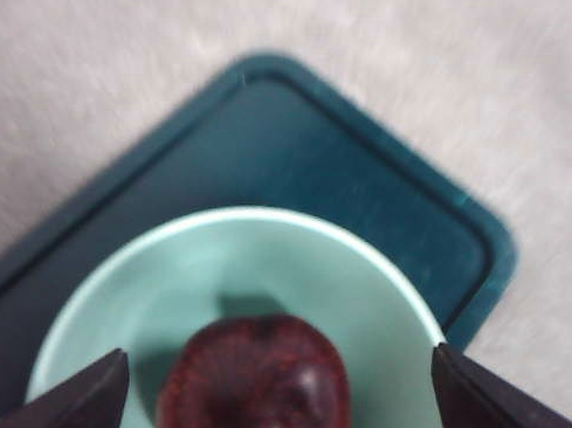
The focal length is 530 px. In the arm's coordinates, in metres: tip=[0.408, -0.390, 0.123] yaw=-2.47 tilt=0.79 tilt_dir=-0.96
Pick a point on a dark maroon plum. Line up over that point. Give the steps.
Dark maroon plum: at (254, 411)
Where the gripper would land: (279, 383)
Offset right in the image ≈ -0.007 m
Offset up in the image ≈ -0.007 m
Image right, in the arm's axes = (cos(yaw), sin(yaw)) = (cos(-2.47), sin(-2.47)) = (-0.783, -0.622)
Image up, in the arm's axes = (-sin(yaw), cos(yaw)) = (0.622, -0.783)
Move = offset right × image right + offset up × image up = -0.007 × (-0.783, -0.622) + (-0.007) × (0.622, -0.783) = (0.001, 0.010) m
Goal = tip + move = (0.408, -0.390) + (0.001, 0.010) = (0.409, -0.380) m
Length of the move = √(0.001² + 0.010²) = 0.010 m
Lined up before the move (within 0.02 m)? 0.010 < 0.02, so yes
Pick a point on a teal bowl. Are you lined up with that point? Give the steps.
Teal bowl: at (367, 280)
Where the gripper would land: (279, 383)
Offset right in the image ≈ 0.031 m
Offset up in the image ≈ 0.036 m
Image right, in the arm's axes = (cos(yaw), sin(yaw)) = (cos(-2.47), sin(-2.47)) = (-0.783, -0.622)
Image up, in the arm's axes = (-sin(yaw), cos(yaw)) = (0.622, -0.783)
Move = offset right × image right + offset up × image up = 0.031 × (-0.783, -0.622) + 0.036 × (0.622, -0.783) = (-0.002, -0.047) m
Goal = tip + move = (0.408, -0.390) + (-0.002, -0.047) = (0.406, -0.437) m
Length of the move = √((-0.002)² + (-0.047)²) = 0.047 m
Lined up (within 0.02 m)? 0.047 ≥ 0.02, so no
